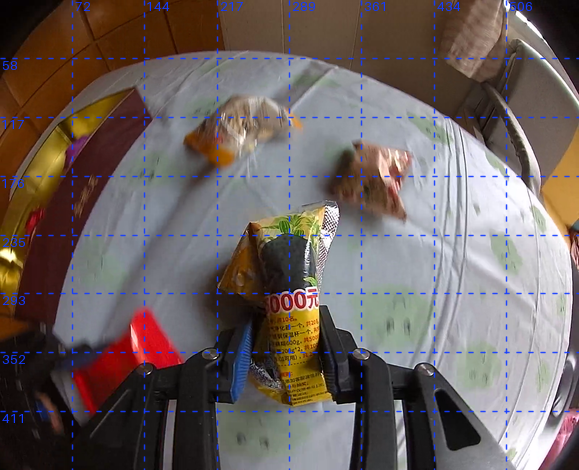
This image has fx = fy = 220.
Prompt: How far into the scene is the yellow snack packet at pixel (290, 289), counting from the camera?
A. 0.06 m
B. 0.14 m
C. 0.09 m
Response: C.

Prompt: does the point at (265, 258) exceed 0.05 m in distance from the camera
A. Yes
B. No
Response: A.

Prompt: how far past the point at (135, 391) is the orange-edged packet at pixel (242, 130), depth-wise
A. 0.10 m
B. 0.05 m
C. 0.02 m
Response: A.

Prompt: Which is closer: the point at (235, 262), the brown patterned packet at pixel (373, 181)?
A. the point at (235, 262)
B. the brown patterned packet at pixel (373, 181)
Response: A.

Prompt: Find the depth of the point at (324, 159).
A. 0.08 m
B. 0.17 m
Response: B.

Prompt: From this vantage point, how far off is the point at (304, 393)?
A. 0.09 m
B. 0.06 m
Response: A.

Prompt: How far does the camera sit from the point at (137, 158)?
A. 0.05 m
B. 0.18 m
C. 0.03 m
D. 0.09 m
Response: B.

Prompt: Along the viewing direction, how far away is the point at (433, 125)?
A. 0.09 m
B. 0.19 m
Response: B.

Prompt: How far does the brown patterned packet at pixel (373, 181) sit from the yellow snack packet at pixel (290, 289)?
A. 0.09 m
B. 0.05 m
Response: A.

